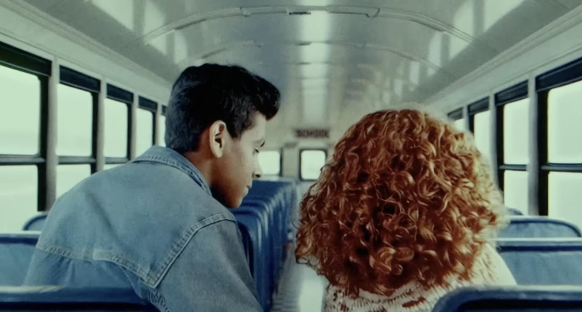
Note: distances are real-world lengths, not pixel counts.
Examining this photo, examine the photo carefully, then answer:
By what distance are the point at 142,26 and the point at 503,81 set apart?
3104 millimetres

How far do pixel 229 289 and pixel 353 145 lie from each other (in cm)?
49

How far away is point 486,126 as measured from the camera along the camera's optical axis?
6399 mm

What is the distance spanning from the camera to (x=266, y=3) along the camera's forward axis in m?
4.13

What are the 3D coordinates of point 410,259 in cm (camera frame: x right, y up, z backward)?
(26, -22, -125)

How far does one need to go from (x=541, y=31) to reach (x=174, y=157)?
346 cm

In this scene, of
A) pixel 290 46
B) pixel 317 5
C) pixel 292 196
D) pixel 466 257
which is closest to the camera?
pixel 466 257

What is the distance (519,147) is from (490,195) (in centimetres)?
426

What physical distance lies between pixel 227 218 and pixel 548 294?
620 mm

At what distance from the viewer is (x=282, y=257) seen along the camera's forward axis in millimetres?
6156

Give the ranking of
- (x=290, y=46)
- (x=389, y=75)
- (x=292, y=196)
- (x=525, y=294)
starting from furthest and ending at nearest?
(x=292, y=196) > (x=389, y=75) > (x=290, y=46) > (x=525, y=294)

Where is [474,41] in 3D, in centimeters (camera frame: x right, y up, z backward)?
(145, 90, -464)

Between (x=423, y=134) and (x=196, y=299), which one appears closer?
(x=196, y=299)

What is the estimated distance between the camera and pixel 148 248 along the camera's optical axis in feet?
3.73

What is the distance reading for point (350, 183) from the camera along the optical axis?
1.36 meters

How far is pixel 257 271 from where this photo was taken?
8.72ft

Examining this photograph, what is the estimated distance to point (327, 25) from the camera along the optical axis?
481cm

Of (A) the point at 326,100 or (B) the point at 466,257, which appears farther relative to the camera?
(A) the point at 326,100

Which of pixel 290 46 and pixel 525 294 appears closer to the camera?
pixel 525 294

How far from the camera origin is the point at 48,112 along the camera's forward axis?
4.13 metres

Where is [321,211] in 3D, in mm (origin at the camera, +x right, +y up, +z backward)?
(75, -134, -1417)

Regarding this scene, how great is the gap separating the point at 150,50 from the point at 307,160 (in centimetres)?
1147

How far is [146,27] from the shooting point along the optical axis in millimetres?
4419
